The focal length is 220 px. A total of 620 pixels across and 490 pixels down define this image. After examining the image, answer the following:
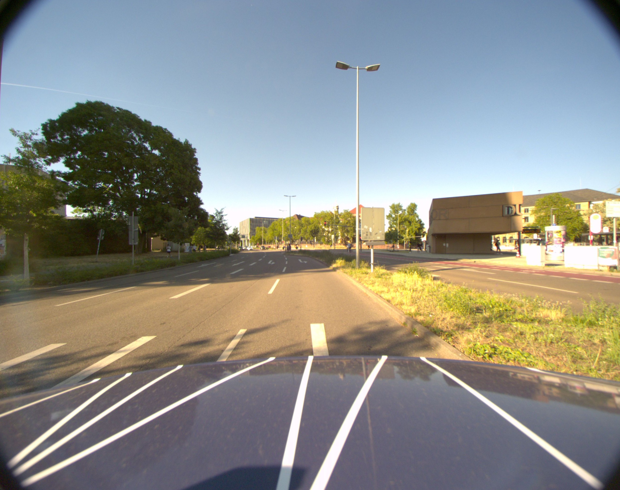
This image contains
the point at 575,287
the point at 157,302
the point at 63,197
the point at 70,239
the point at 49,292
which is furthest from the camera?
the point at 70,239

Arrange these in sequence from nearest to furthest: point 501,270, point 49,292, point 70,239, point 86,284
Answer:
point 49,292 < point 86,284 < point 501,270 < point 70,239

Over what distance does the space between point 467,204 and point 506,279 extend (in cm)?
2199

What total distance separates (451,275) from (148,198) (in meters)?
39.8

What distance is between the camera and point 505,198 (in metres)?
25.9

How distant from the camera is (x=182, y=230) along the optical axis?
2000 centimetres

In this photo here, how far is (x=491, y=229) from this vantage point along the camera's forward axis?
26.6 m

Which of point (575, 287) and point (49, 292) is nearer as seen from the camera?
point (575, 287)

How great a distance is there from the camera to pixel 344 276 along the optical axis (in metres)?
10.2

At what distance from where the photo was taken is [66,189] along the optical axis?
9.56 m

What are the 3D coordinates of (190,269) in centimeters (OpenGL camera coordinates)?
(-965, -175, -1746)

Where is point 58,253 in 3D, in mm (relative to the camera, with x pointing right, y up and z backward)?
(-31133, -744, -26875)

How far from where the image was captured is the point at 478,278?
33.8ft

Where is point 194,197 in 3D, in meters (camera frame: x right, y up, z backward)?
(-16.10, 6.94, -30.08)

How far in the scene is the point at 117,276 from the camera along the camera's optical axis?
1239 centimetres

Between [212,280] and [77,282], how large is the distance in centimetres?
598

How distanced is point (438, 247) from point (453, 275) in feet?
77.6

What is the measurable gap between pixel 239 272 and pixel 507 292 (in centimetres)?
1330

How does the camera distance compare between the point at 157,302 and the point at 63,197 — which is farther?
the point at 63,197

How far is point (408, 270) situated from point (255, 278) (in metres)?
7.55

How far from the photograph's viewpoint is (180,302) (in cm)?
686

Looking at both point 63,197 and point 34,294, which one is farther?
point 63,197

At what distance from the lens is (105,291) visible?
29.5 feet
